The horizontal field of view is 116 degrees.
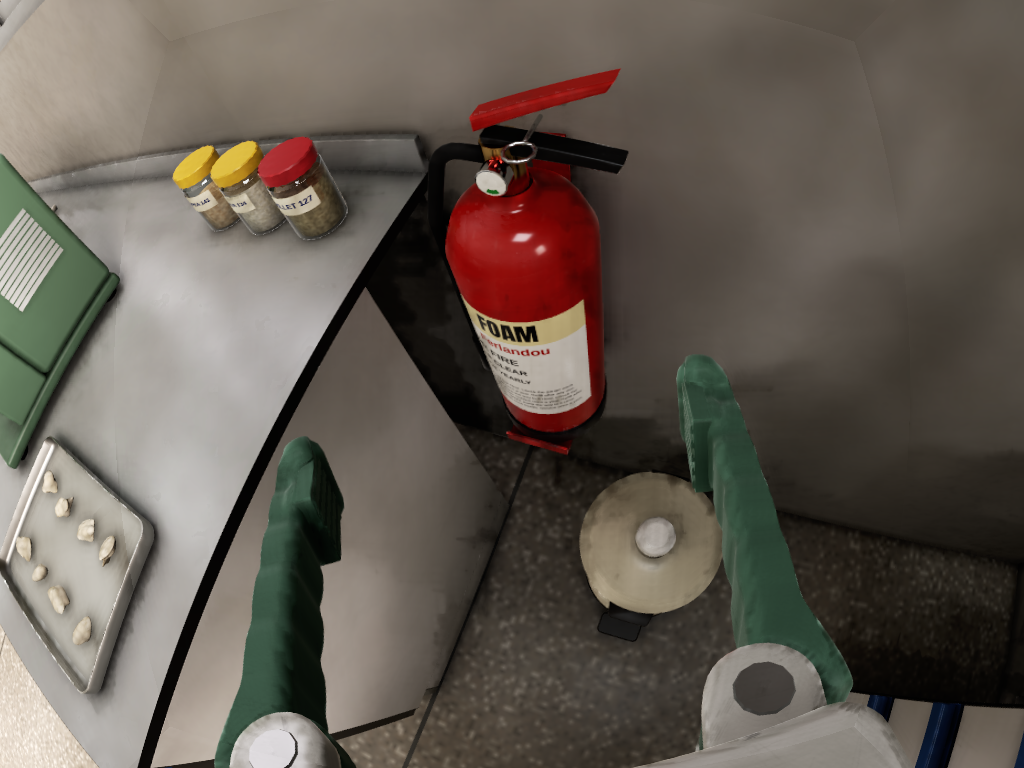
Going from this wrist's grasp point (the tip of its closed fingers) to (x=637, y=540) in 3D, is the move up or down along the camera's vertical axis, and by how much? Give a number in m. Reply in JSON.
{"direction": "down", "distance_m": 0.221}

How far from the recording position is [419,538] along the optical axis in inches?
30.49

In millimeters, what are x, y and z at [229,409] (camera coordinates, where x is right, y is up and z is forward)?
(-271, -24, 435)

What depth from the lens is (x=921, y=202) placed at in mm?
333

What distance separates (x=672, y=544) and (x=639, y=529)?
0.057 meters

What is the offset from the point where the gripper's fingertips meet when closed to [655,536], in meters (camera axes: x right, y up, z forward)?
(0.221, -0.212, 0.547)

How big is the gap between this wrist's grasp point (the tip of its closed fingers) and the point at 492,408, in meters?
0.917

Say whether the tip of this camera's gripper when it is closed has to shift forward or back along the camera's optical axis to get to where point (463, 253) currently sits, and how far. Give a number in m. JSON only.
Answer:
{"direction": "forward", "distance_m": 0.247}

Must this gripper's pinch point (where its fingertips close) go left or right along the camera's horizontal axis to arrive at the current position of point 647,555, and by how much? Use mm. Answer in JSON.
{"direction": "right", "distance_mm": 215}

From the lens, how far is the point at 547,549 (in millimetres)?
1178

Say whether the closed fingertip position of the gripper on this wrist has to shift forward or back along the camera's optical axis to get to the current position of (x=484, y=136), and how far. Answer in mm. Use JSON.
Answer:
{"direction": "forward", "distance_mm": 180}

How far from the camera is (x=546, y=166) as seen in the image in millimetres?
489

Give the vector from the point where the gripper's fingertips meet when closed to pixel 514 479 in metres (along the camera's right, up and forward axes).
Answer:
(0.010, -0.225, 1.102)

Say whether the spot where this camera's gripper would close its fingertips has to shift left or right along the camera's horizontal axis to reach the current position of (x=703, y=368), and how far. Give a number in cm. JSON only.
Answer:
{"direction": "right", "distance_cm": 6.5}

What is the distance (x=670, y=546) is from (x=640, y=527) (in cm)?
5.6

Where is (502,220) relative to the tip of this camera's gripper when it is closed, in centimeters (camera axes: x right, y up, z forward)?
(-0.4, 15.3, 22.7)

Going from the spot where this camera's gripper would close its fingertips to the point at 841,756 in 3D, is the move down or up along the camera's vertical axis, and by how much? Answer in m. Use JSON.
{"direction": "down", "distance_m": 0.022}

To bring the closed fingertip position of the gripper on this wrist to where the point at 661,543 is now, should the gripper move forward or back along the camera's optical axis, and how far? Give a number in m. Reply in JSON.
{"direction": "forward", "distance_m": 0.541}

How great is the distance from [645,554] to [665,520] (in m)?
0.063

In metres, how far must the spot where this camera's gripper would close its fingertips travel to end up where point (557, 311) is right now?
0.294
